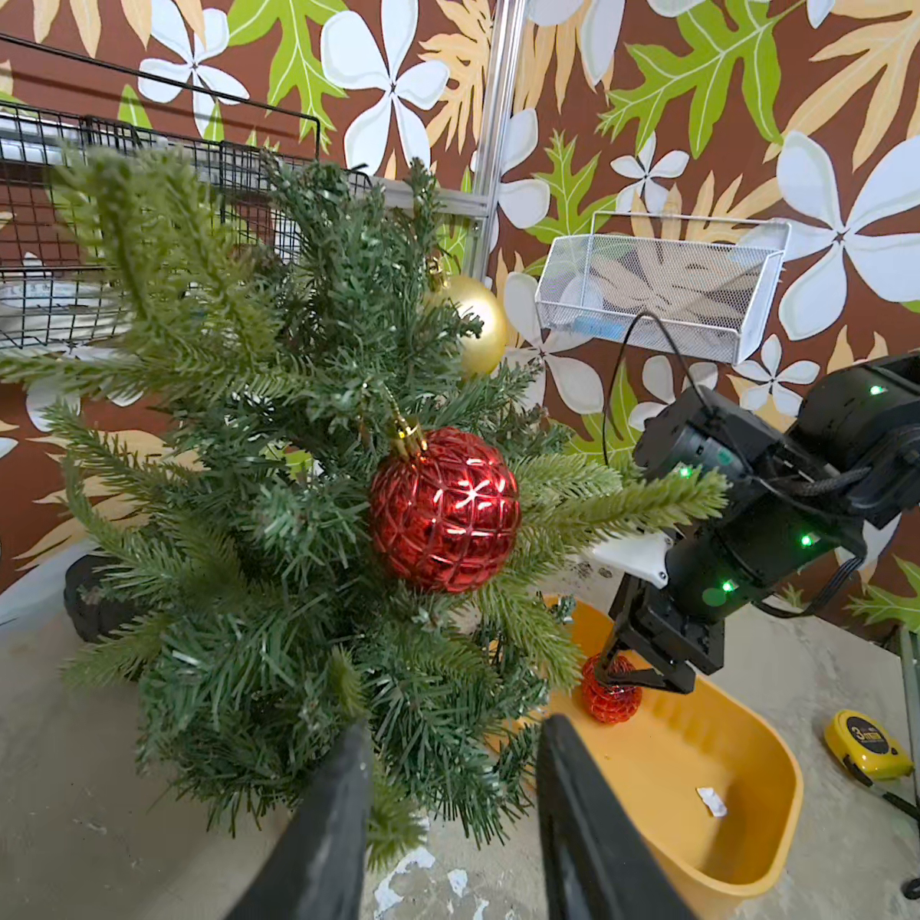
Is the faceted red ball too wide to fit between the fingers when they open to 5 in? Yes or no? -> No.
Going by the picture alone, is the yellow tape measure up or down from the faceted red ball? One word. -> Down.
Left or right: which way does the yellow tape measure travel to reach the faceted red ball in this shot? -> Left.
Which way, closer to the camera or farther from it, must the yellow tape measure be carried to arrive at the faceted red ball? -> Closer.
